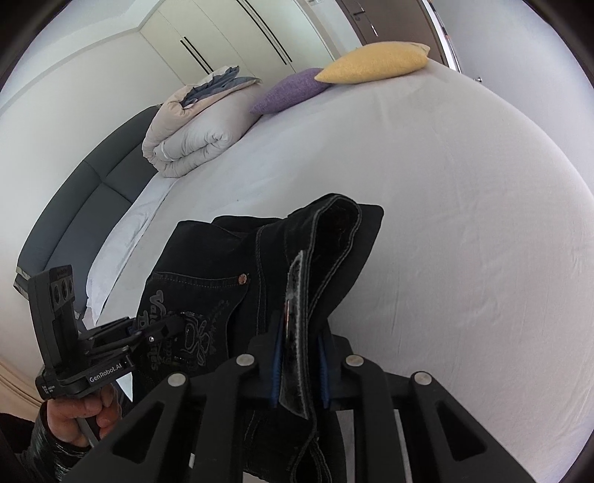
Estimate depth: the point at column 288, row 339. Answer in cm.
10.2 centimetres.
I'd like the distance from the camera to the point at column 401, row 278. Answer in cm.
19.1 centimetres.
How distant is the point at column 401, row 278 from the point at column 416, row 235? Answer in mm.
49 millimetres.
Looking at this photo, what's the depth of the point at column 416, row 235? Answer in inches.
8.0 inches.
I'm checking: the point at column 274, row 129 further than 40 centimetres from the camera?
Yep.
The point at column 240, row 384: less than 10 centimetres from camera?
Yep.
